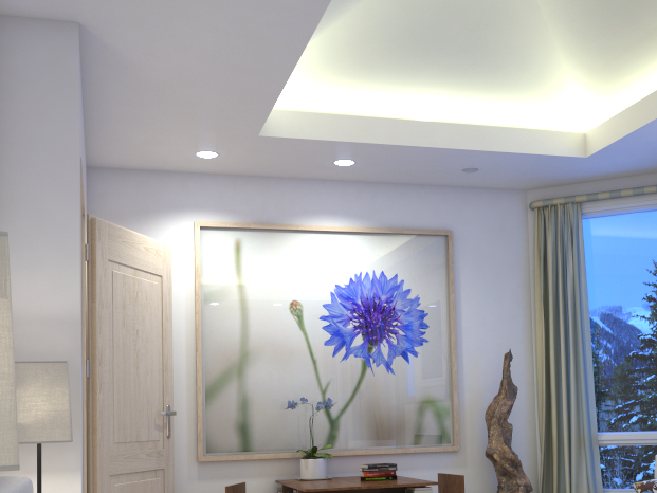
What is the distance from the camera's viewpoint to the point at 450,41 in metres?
5.22

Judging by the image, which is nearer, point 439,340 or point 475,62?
point 475,62

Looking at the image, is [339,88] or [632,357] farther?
[632,357]

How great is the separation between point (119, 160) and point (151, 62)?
1.56 meters

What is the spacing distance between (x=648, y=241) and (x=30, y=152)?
4.02m

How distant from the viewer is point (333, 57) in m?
5.20

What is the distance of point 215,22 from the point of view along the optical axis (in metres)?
3.79

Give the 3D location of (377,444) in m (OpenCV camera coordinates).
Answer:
(0.31, 1.26, 5.88)

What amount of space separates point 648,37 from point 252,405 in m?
3.08

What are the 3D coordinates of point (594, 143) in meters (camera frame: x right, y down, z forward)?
(1.58, -0.62, 5.58)

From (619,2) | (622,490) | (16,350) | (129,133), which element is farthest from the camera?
(622,490)

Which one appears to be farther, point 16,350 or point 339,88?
point 339,88

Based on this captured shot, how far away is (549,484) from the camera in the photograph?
6025 millimetres

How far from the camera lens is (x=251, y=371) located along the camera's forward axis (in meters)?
5.78

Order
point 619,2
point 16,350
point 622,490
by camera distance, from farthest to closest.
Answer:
point 622,490 > point 619,2 > point 16,350

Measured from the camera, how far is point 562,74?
5.49 meters

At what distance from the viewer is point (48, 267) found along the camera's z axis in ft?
11.8

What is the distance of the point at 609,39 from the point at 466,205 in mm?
1651

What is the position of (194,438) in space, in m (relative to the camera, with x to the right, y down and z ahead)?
(-0.81, 1.16, 5.64)

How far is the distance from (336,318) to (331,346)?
0.59ft

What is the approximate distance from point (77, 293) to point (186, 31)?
1.12 meters

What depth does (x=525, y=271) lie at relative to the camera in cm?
635

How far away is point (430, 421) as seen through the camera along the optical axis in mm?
5987
